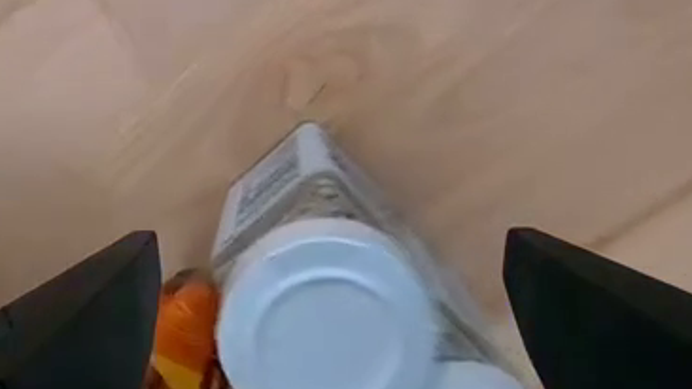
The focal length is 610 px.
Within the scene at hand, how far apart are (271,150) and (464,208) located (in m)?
0.07

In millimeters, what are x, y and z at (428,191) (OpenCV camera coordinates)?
(29, -1, 233)

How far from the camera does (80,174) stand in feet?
0.70

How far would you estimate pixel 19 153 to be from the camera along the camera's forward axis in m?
0.21

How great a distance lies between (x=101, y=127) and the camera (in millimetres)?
210

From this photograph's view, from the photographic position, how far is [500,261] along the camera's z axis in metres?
0.24

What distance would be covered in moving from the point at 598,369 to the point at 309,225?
6.2 centimetres

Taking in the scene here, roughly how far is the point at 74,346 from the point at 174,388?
0.259 feet

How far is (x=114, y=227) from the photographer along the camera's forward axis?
0.22 meters

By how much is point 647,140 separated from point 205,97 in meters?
0.16

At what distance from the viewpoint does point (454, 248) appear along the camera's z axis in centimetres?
24.1

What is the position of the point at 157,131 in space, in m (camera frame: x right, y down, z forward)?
(-0.068, -0.023, 0.213)

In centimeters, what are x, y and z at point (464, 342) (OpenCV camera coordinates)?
(2.9, 3.7, 16.1)

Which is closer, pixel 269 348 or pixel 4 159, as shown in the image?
pixel 269 348

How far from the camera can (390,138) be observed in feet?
0.74

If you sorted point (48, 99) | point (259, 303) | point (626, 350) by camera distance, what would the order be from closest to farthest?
point (626, 350) → point (259, 303) → point (48, 99)

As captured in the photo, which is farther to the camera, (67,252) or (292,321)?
(67,252)

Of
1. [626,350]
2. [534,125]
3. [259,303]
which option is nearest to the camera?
[626,350]

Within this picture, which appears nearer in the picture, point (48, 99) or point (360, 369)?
point (360, 369)

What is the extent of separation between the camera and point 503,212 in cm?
23.9

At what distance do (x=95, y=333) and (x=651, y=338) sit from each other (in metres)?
0.07

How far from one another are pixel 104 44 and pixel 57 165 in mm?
48

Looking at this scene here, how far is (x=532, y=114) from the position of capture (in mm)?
229
